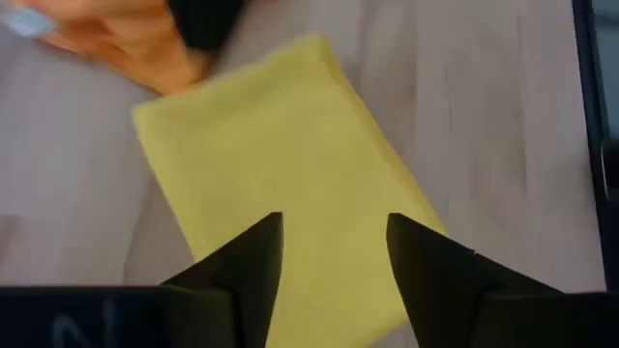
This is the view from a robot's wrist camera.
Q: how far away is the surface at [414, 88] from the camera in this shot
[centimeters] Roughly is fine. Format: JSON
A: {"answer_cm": 24}
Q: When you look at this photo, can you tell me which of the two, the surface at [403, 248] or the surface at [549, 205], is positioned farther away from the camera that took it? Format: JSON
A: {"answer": "surface at [549, 205]"}
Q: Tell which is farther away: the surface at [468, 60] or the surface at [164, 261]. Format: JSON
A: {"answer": "surface at [468, 60]"}
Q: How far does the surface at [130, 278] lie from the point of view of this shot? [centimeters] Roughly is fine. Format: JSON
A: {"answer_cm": 19}
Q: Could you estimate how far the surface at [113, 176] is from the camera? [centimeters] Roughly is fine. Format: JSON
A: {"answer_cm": 20}
